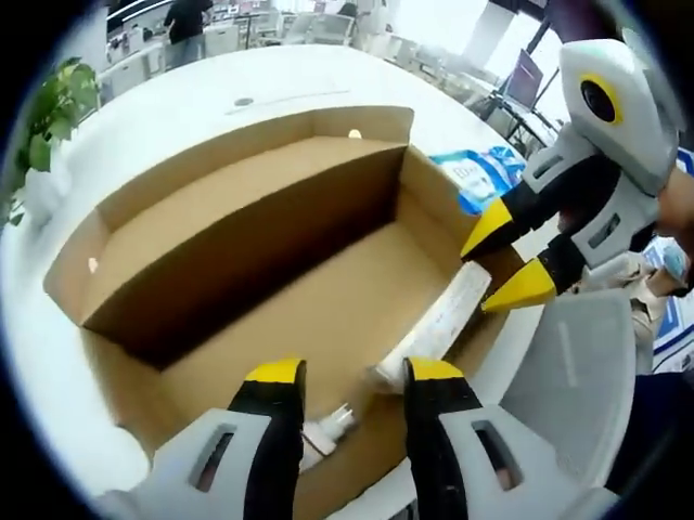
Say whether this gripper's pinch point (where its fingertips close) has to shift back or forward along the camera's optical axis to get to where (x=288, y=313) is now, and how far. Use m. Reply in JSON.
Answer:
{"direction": "forward", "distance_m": 0.052}

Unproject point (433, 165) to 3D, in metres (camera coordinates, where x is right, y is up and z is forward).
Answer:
(0.067, 0.081, 0.179)

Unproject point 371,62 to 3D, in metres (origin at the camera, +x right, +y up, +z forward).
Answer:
(0.060, 0.755, 0.640)

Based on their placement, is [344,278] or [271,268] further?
[344,278]

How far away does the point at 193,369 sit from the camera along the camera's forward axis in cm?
13.2

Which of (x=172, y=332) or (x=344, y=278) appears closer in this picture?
(x=172, y=332)

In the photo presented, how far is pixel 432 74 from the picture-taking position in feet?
10.077

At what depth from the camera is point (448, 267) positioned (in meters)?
0.224

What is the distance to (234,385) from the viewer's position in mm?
138

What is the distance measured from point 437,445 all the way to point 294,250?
0.169 m

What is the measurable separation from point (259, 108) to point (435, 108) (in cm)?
44.8

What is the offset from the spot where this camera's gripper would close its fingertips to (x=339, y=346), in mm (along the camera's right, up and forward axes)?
(-10, -20, 49)

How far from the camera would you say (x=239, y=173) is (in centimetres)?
17.4

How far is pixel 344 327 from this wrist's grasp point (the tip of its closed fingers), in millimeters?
58

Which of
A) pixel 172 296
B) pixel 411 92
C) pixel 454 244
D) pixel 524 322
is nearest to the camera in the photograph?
pixel 172 296

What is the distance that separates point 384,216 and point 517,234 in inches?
5.79

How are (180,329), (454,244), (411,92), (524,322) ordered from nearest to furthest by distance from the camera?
(180,329)
(454,244)
(524,322)
(411,92)

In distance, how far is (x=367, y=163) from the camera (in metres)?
0.169

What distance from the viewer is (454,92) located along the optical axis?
5.855 ft

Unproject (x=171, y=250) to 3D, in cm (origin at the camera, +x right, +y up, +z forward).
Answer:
(-9.9, 0.4, 9.4)

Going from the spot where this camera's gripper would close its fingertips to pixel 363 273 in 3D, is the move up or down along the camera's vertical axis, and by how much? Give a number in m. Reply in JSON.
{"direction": "up", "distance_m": 0.036}

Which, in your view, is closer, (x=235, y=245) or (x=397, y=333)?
(x=235, y=245)

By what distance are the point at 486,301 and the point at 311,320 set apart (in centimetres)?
13.0

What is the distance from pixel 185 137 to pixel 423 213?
365 mm

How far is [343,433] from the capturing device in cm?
12.6

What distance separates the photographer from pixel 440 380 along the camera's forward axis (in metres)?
0.078

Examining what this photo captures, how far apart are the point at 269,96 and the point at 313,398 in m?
0.480
